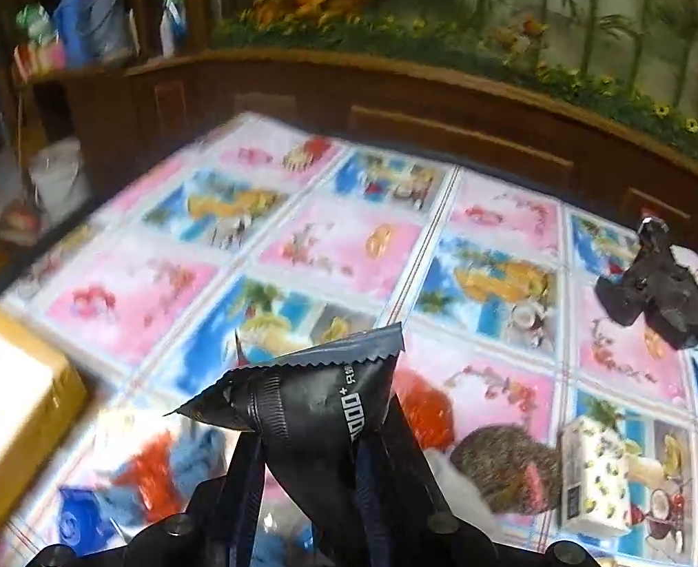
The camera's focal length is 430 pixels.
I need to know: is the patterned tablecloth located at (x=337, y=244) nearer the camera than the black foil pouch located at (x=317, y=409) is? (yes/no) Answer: no
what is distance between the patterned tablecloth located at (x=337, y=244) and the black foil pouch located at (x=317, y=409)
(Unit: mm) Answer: The distance is about 213 mm.
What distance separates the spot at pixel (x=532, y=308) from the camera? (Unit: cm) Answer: The camera is 27.9 cm from the spot at pixel (x=532, y=308).
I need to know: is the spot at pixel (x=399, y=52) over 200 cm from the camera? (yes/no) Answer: no
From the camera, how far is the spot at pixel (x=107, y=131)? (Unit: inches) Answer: Depth: 49.5 in.
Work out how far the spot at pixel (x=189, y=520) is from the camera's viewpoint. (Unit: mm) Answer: I'd estimate 74 mm.
